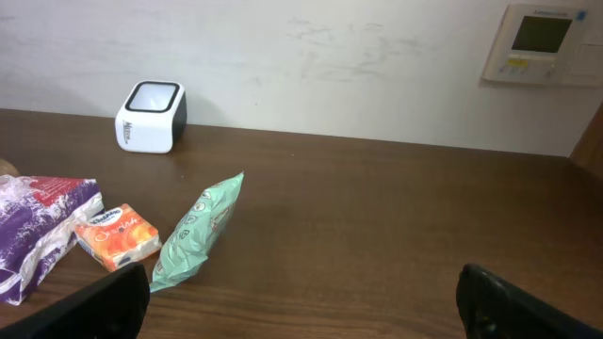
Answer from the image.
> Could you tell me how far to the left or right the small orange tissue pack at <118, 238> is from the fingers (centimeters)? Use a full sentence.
Centering the tool tip on the small orange tissue pack at <118, 238> calls for a sideways translation of 17.7 centimeters to the left.
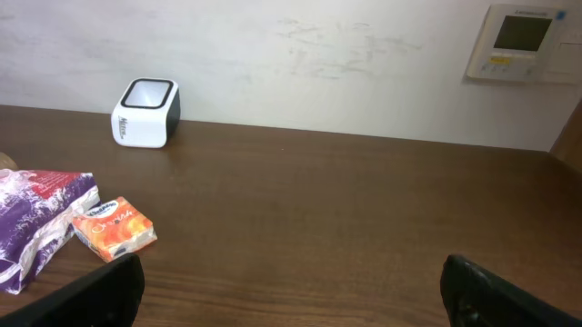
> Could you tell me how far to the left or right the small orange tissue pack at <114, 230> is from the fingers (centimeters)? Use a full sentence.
Centering the tool tip on the small orange tissue pack at <114, 230> calls for a sideways translation of 17.8 centimeters to the left.
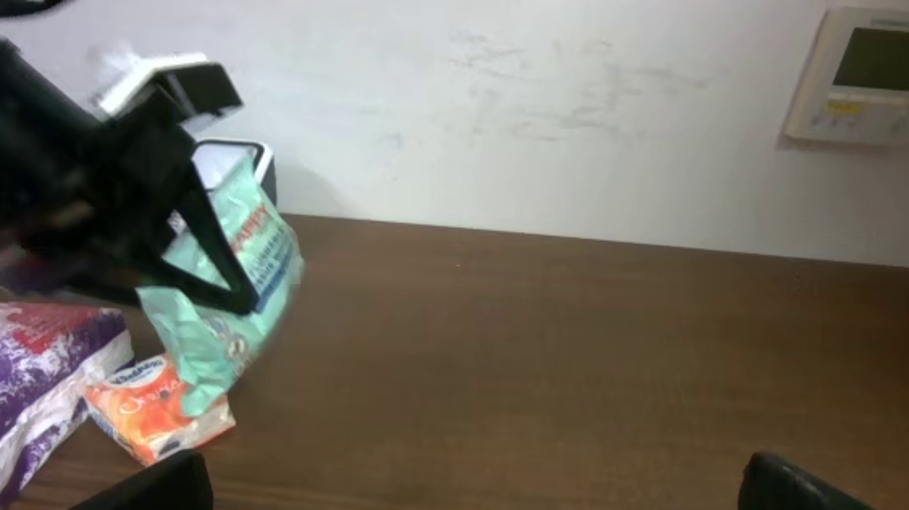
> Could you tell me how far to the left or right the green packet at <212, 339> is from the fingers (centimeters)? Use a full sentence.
Centering the tool tip on the green packet at <212, 339> calls for a sideways translation of 12.7 centimeters to the left.
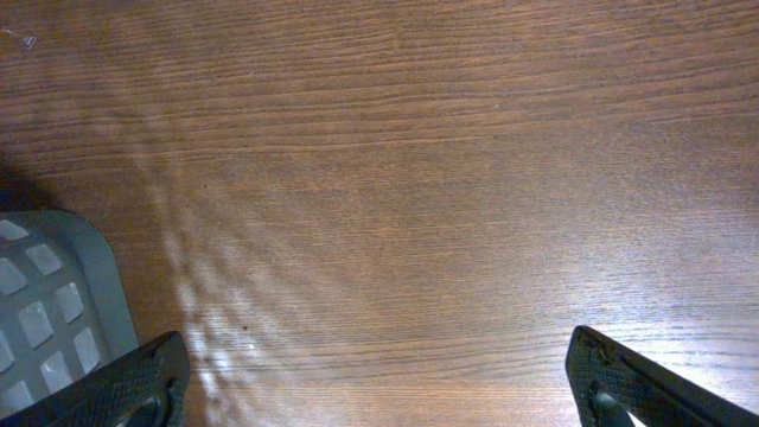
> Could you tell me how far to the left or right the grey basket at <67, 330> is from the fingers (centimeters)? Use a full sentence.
Centering the tool tip on the grey basket at <67, 330> calls for a sideways translation of 18.2 centimeters to the left.
